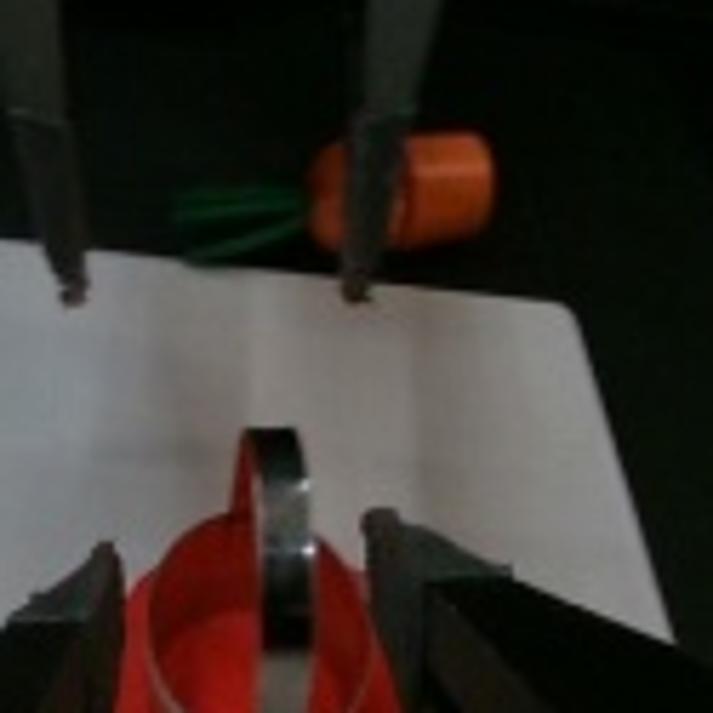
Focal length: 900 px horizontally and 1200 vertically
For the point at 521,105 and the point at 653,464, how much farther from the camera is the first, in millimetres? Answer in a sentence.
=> I'd say 164 mm.
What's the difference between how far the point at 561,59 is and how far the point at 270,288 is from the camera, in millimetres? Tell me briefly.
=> by 181 mm
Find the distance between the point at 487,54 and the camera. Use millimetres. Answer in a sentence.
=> The depth is 559 mm.
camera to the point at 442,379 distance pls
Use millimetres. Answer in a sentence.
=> That's 370 mm.
